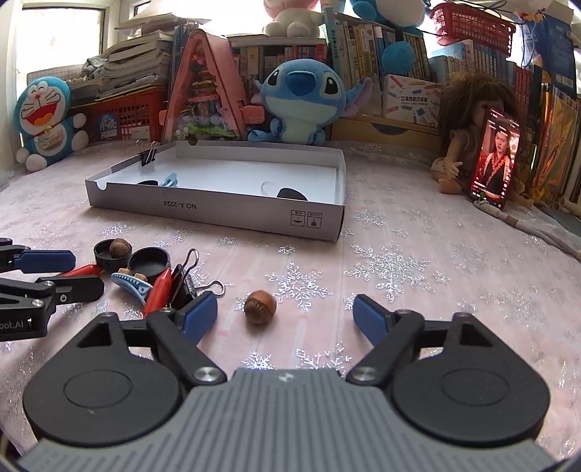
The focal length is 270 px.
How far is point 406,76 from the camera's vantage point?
461 millimetres

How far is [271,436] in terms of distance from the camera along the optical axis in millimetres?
38

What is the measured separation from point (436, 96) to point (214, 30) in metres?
0.580

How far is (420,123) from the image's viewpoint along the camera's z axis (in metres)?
0.479

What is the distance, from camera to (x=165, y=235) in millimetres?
230

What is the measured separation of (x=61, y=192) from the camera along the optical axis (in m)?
0.316

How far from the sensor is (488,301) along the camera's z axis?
170 mm

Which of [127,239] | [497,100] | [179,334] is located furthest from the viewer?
[497,100]

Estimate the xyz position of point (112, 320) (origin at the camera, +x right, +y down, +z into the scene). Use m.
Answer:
(-0.059, 0.030, 0.075)

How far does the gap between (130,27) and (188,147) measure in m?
0.410

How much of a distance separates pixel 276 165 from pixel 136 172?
0.718 ft

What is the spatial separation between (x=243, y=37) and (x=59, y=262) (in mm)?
554

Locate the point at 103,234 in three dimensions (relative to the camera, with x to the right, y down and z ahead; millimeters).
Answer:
(-183, 3, 226)

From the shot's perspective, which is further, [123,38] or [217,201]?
[123,38]

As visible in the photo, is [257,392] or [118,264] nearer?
[257,392]

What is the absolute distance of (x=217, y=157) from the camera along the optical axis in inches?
17.73

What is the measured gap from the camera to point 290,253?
222 millimetres

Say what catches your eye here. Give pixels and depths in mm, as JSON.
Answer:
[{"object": "loose brown nut", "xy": [260, 307], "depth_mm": 154}, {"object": "lit phone", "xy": [494, 160], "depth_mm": 333}, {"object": "doll", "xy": [468, 145], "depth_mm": 384}]
